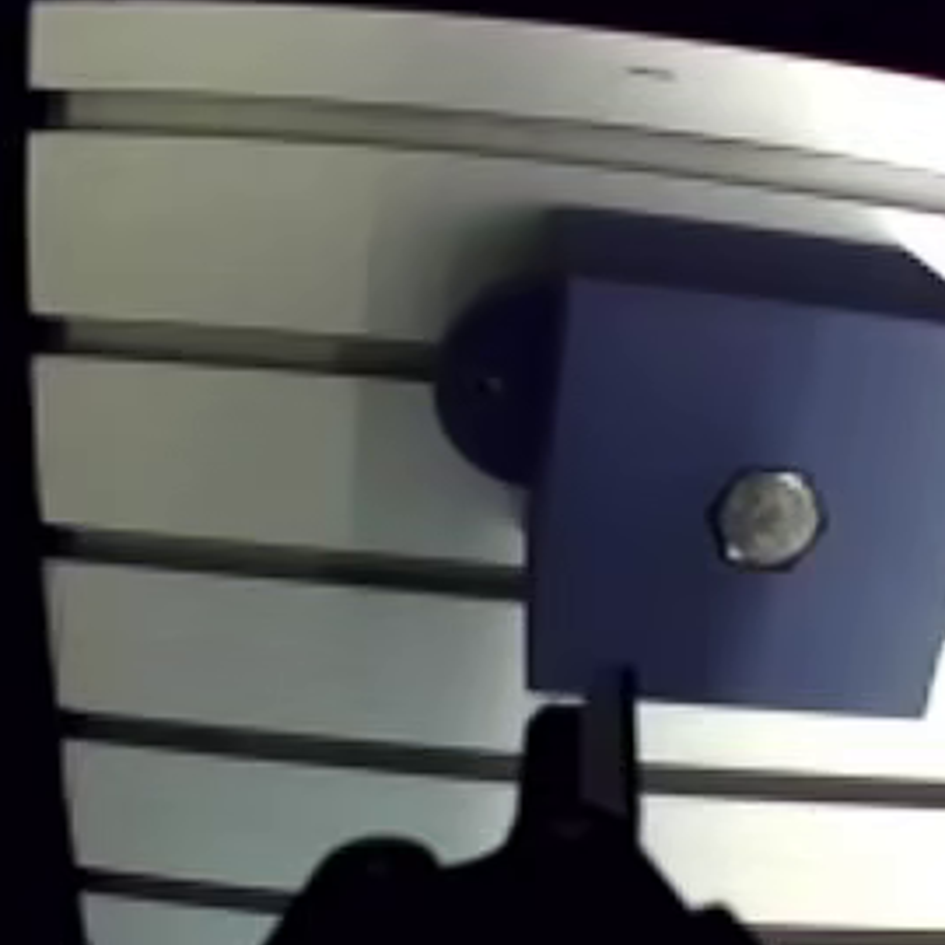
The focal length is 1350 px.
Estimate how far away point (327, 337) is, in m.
0.286
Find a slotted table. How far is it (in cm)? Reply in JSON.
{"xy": [281, 250], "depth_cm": 27.2}
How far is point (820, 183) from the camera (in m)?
0.276
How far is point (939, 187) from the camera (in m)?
0.277
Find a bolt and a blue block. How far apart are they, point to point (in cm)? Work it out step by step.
Bolt: pixel (768, 523), depth ≈ 22.5 cm
Blue block: pixel (680, 568), depth ≈ 22.9 cm
Offset in the image plane ≈ 1.6 cm
Depth offset = 22.9 − 22.5 = 0.4 cm
Straight-line distance = √(offset in the image plane² + depth offset²) = √(1.6² + 0.4²) = 1.6 cm
